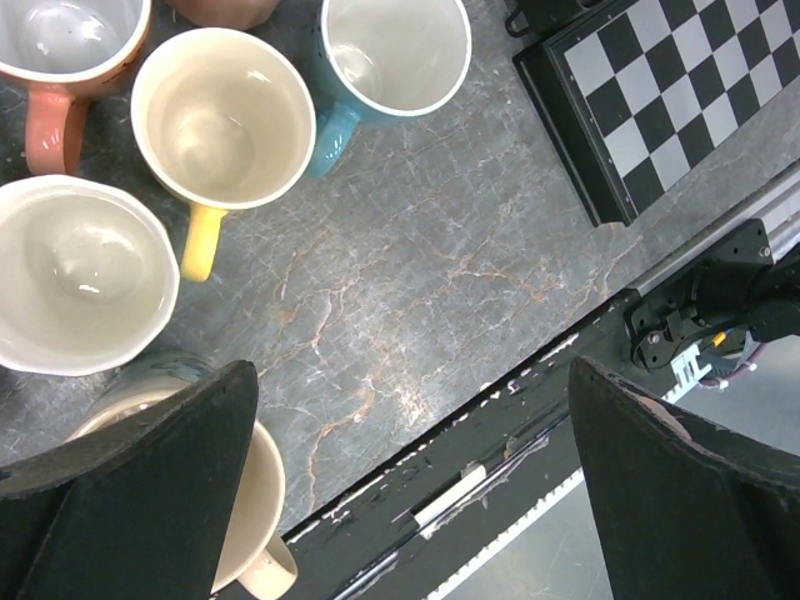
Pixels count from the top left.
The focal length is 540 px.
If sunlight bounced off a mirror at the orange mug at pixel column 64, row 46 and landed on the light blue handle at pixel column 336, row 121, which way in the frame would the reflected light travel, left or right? right
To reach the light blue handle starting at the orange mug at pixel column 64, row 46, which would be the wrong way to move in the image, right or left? left
